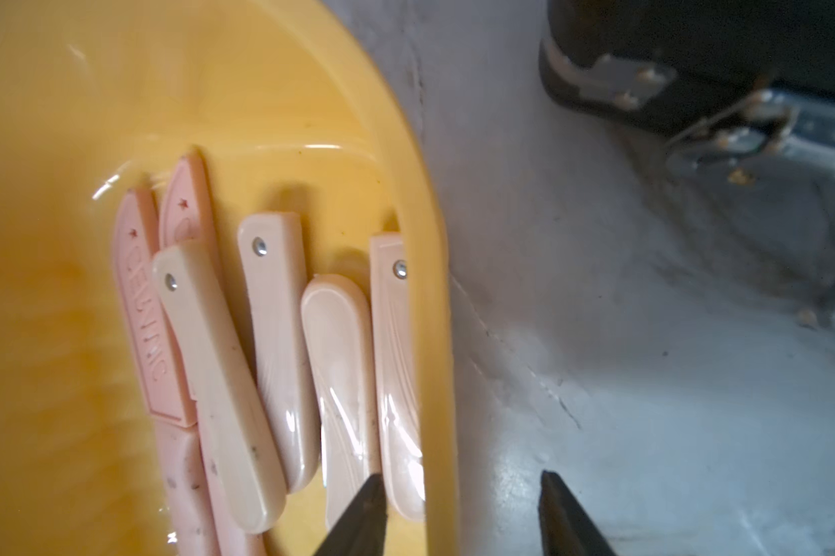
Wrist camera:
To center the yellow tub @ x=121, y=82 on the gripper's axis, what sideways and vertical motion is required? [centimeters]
Go 10.9 centimeters left and 9.7 centimeters up.

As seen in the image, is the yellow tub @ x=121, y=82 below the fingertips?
No.

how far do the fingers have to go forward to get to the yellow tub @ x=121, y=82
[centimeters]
Approximately 6.0 centimeters.

